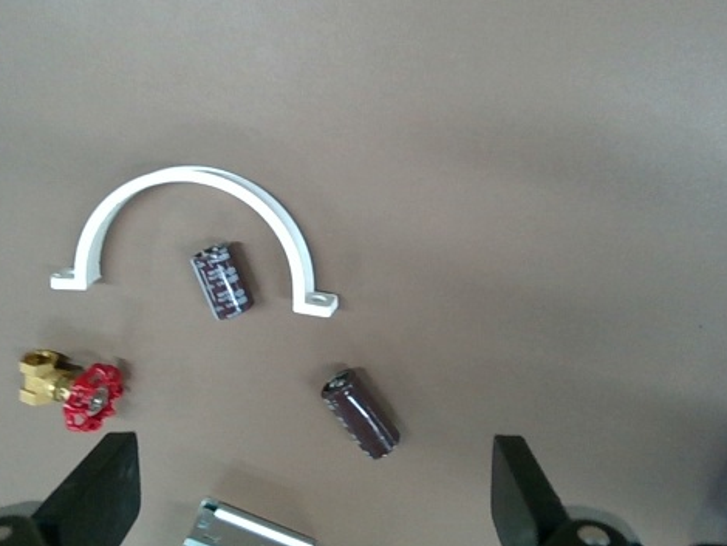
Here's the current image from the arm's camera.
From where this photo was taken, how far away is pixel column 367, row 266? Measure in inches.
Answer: It's about 16.6 in away.
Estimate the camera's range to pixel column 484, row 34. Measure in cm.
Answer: 36.7 cm from the camera.
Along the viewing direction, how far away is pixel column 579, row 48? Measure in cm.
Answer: Maybe 36.7 cm.
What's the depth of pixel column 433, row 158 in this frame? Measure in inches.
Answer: 15.5 in.
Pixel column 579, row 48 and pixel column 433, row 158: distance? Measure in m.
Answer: That's roughly 0.112 m.
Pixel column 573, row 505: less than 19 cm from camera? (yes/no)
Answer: no
